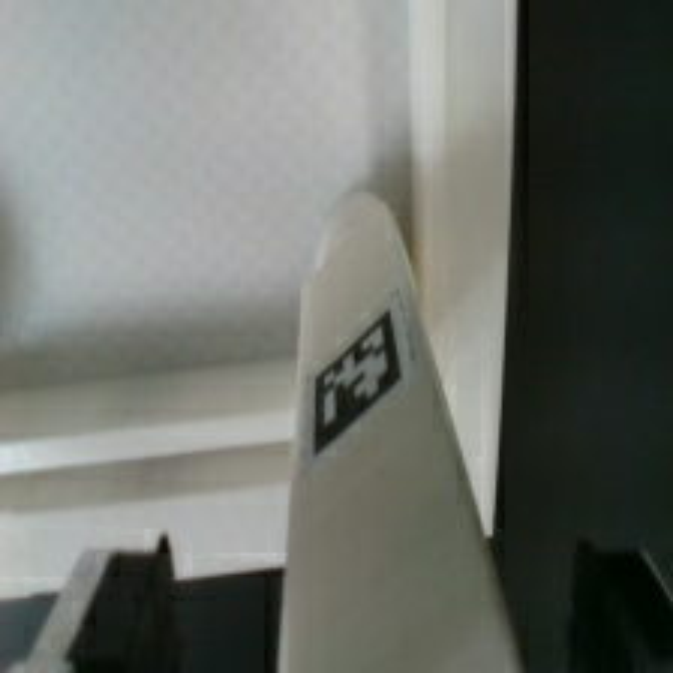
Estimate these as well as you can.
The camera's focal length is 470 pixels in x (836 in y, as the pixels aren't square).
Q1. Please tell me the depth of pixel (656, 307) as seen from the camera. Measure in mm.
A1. Close to 197 mm.

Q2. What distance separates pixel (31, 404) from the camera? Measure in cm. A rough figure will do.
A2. Somewhere near 19 cm.

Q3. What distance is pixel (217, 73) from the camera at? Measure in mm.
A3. The depth is 167 mm.

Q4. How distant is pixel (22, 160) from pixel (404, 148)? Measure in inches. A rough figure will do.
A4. Around 5 in, point to point.

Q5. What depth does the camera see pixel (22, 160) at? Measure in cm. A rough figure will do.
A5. 17 cm, roughly.

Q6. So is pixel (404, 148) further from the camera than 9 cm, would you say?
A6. Yes.

